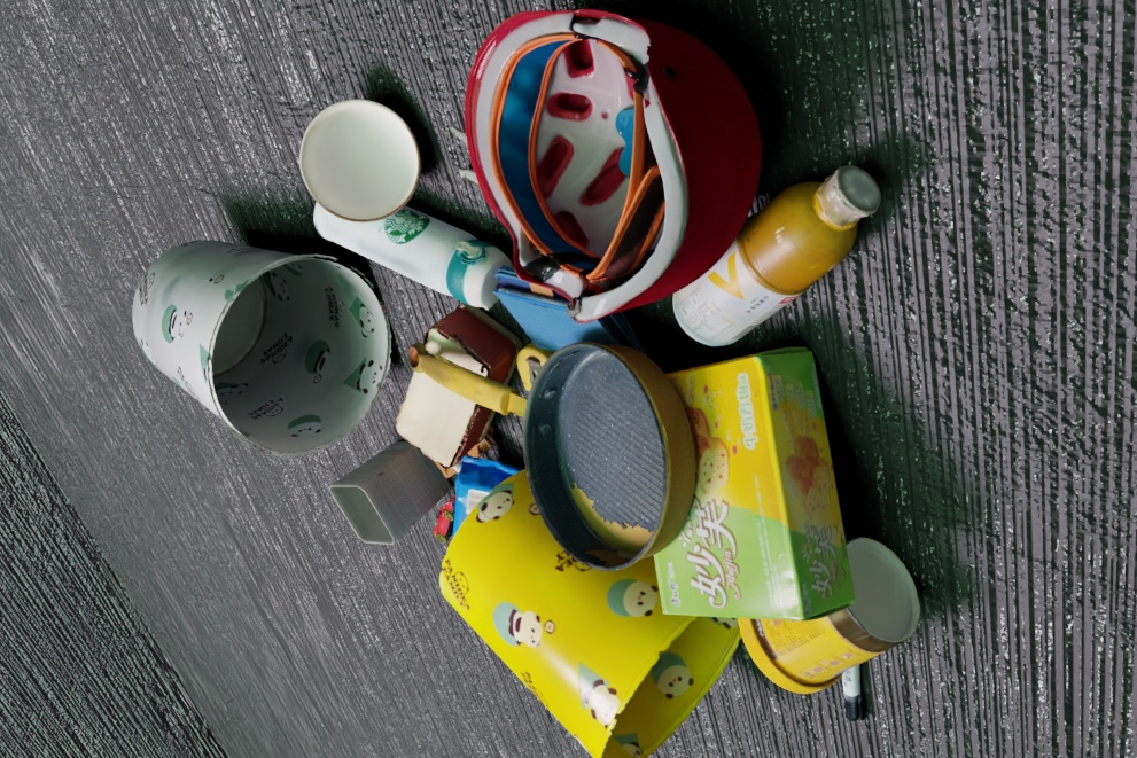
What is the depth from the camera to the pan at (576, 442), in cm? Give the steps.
Edge pixels: (421, 345), (608, 569)
Physical span across the view ≈ 26.6 cm
Span in the image = sqrt((608 - 421)^2 + (569 - 345)^2) = 292 px
Focal length ≈ 1050 px
Depth = focal length * physical span / span in the image = 1050 * 26.6 / 292 = 95.7 cm
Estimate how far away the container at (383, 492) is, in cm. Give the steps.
Edge pixels: (350, 525), (438, 466)
Physical span across the view ≈ 13.4 cm
Span in the image = sqrt((438 - 350)^2 + (525 - 466)^2) = 106 px
Depth = focal length * physical span / span in the image = 1050 * 13.4 / 106 = 132.7 cm
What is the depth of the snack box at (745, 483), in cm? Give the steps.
Edge pixels: (761, 352), (761, 620)
Physical span across the view ≈ 22.1 cm
Span in the image = 620 - 352 = 268 px
Depth = focal length * physical span / span in the image = 1050 * 22.1 / 268 = 86.6 cm
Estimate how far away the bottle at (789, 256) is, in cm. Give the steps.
Edge pixels: (685, 333), (871, 176)
Physical span across the view ≈ 17.7 cm
Span in the image = sqrt((871 - 685)^2 + (333 - 176)^2) = 243 px
Depth = focal length * physical span / span in the image = 1050 * 17.7 / 243 = 76.5 cm
